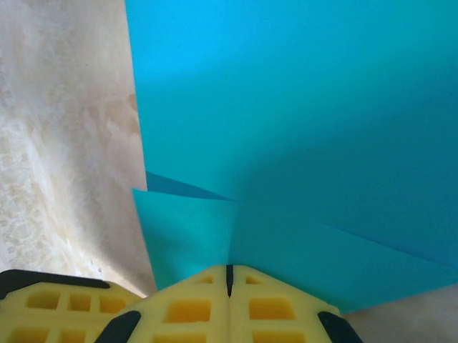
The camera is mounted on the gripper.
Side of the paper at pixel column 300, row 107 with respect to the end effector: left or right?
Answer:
right
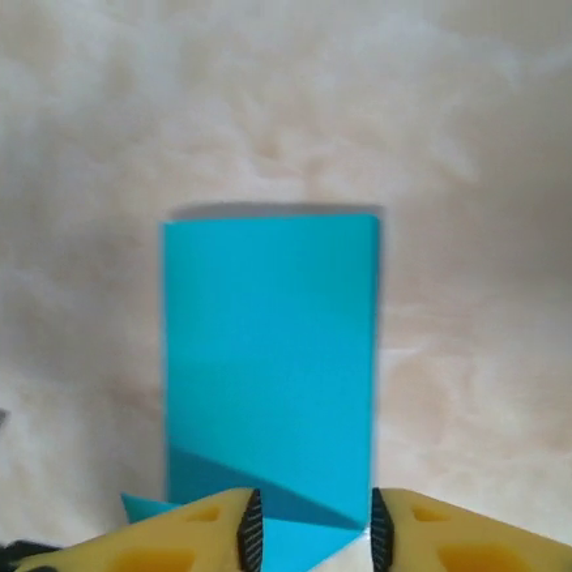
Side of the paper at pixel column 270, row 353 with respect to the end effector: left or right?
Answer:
left
